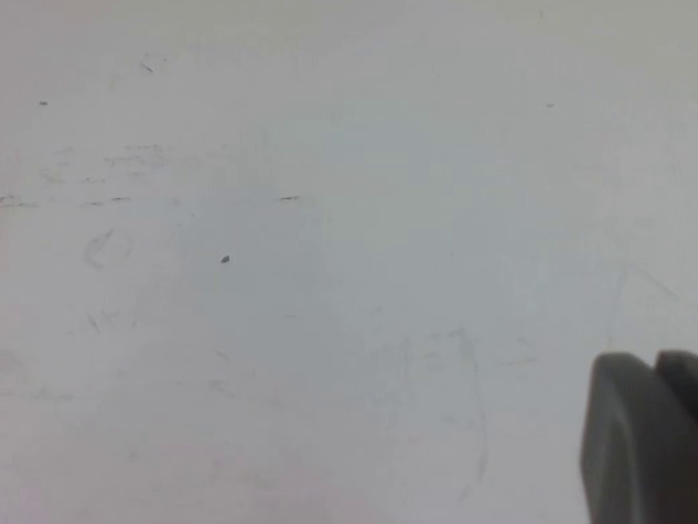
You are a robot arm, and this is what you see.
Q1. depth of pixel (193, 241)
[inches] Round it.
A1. The depth is 14 inches.

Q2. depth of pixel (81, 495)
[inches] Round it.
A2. The depth is 10 inches.

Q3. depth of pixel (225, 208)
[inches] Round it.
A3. The depth is 14 inches.

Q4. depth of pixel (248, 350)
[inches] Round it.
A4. The depth is 12 inches.

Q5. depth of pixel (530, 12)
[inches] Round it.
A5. The depth is 19 inches.

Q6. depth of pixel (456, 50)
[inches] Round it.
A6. The depth is 18 inches.

